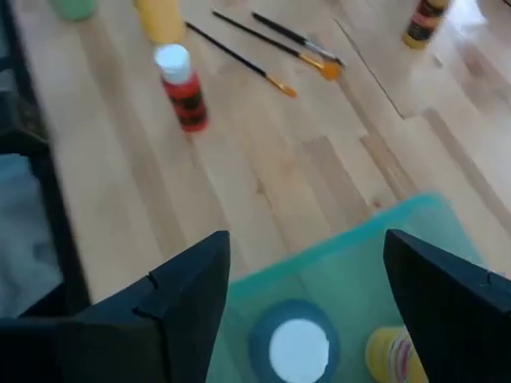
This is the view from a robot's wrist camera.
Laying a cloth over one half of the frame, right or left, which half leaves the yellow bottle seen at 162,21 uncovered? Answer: right
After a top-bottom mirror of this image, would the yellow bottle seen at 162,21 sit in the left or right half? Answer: left
